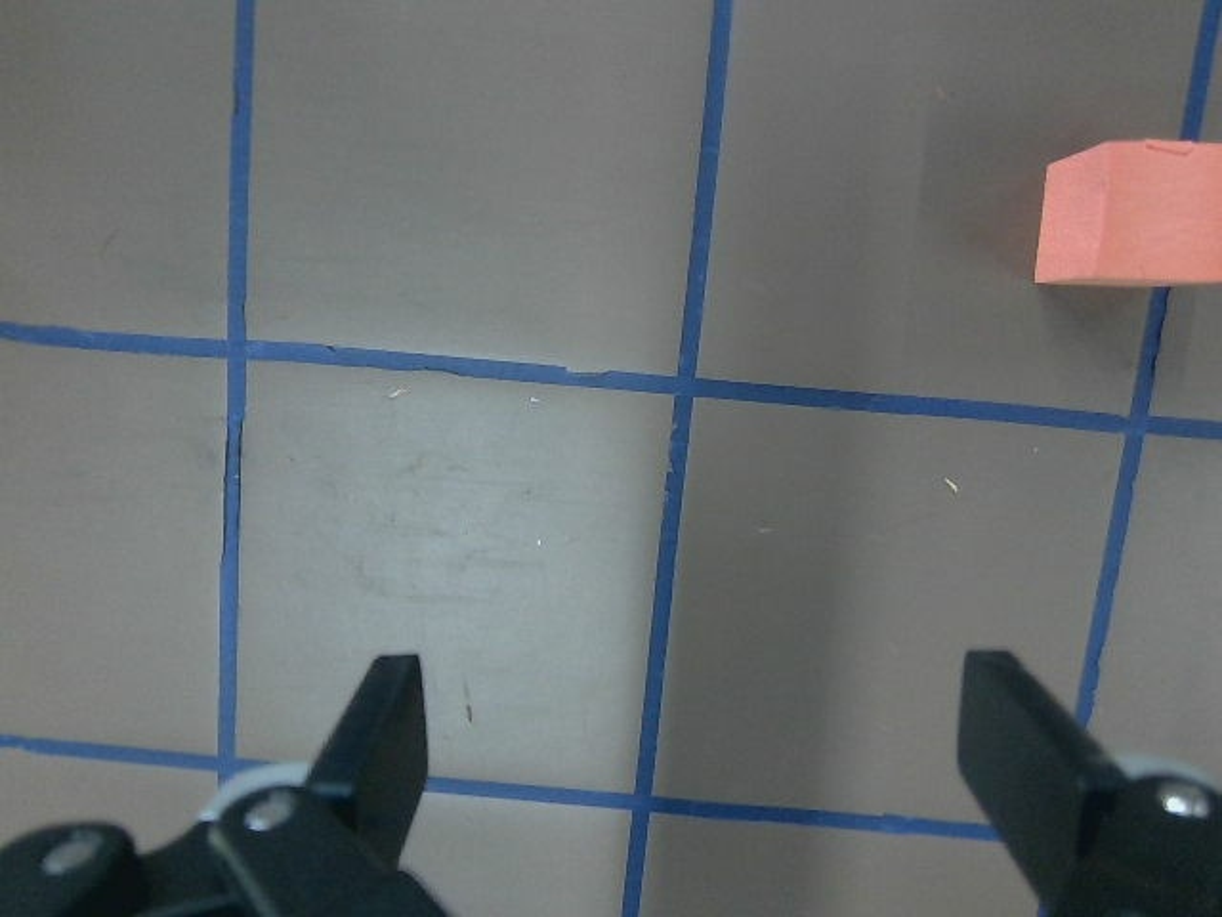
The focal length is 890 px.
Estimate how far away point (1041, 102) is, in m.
0.449
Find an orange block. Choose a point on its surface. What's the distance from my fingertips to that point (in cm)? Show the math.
Where the fingertips would meet: pixel (691, 672), depth ≈ 15.9 cm
Orange block: pixel (1131, 205), depth ≈ 39.9 cm
Ahead = object depth − fingertip depth = 39.9 − 15.9 = 24.0 cm
Right of the fingertips ≈ 21.4 cm
Down from the fingertips ≈ -15.1 cm
Distance = √(ahead² + right² + down²) = √(24.0² + 21.4² + (-15.1)²) = 35.5 cm
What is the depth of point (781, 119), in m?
0.452
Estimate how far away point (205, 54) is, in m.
0.452
